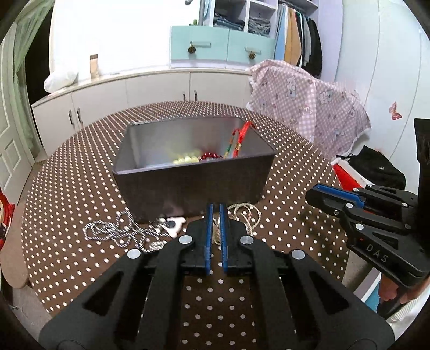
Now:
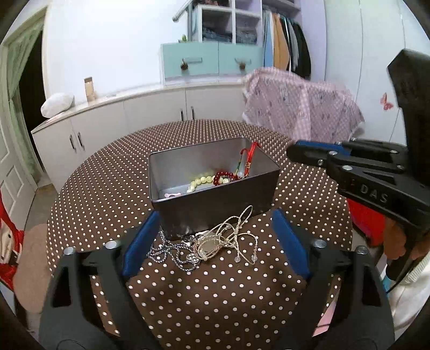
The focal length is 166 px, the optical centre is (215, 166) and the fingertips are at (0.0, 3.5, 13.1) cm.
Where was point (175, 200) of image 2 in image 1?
[142, 175]
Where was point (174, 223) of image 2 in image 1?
[142, 203]
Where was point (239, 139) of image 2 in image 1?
[233, 118]
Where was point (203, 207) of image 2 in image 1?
[178, 189]
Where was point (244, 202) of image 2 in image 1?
[229, 188]
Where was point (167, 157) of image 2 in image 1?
[148, 130]
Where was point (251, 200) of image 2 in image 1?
[237, 187]
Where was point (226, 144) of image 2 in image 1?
[217, 122]
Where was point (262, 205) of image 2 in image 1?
[250, 196]
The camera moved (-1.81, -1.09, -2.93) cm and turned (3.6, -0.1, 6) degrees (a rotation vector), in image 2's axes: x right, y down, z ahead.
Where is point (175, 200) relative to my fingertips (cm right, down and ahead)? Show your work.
In image 1: (142, 175)
Lens distortion: too large to triangulate
Depth ~ 14.1 cm
Right of the camera ~ -3.6 cm
Down from the camera ~ 3.0 cm
Offset = (right, down, depth) - fingertips = (-3.6, 3.0, 14.1) - (0.0, 3.5, 13.1) = (-3.6, -0.5, 1.0) cm
Between the fingers? maybe
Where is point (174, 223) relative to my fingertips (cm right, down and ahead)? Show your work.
In image 1: (142, 203)
Lens distortion: too large to triangulate
Depth ~ 15.7 cm
Right of the camera ~ -4.2 cm
Down from the camera ~ 5.6 cm
Offset = (right, down, depth) - fingertips = (-4.2, 5.6, 15.7) - (0.0, 3.5, 13.1) = (-4.2, 2.1, 2.6) cm
Between the fingers? no
